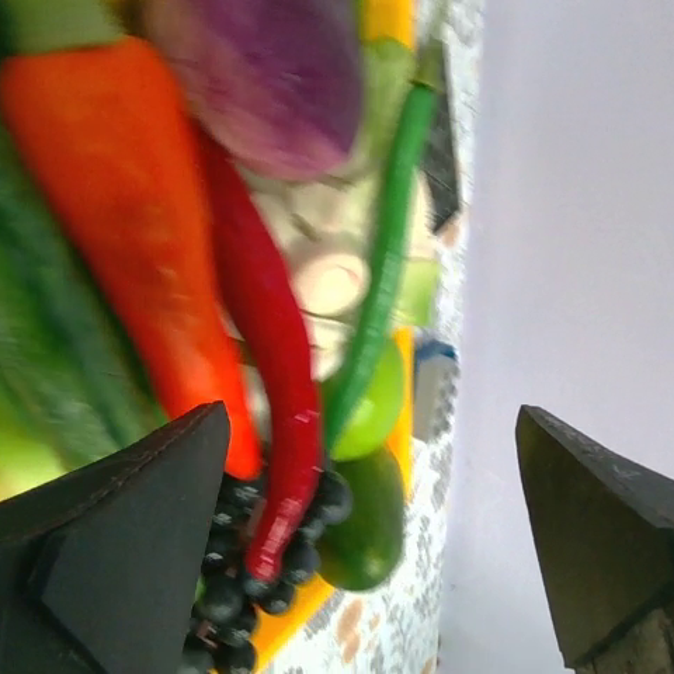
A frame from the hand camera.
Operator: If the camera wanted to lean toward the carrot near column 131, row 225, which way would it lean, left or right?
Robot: left
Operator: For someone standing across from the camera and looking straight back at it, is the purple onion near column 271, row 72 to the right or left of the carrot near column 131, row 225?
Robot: left
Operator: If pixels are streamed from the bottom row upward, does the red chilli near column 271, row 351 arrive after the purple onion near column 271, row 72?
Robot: no
